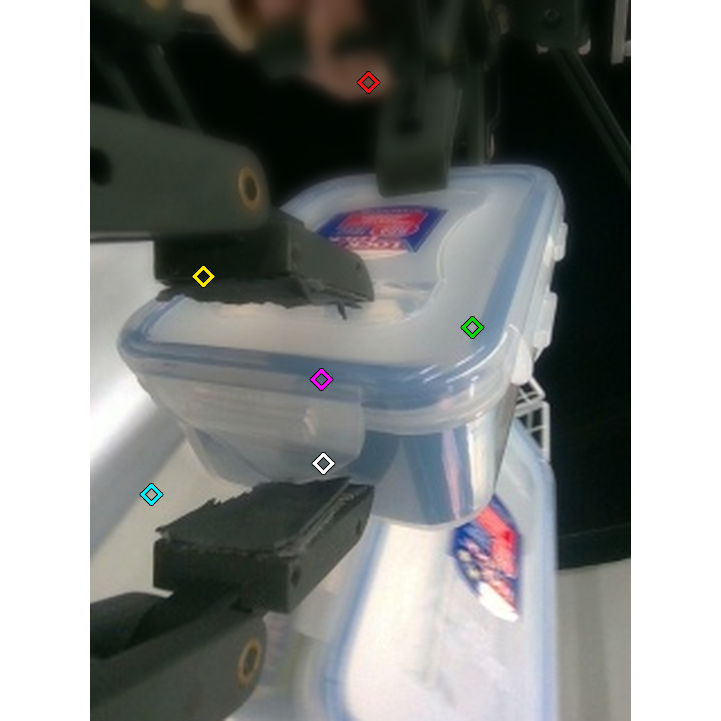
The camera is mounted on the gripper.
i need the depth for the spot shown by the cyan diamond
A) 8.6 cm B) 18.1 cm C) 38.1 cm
C
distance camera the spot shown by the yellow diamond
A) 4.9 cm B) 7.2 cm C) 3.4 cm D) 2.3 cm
B
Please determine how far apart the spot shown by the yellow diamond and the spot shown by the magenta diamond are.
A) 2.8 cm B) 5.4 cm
A
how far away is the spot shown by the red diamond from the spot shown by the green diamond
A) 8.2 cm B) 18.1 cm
B
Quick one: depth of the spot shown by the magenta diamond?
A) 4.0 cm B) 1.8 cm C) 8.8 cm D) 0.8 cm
C
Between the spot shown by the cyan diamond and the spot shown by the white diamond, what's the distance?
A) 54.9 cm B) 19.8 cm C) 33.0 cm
C
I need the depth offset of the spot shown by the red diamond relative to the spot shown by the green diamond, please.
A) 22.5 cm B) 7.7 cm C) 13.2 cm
C
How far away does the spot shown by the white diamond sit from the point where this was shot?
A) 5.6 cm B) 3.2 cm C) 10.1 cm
C
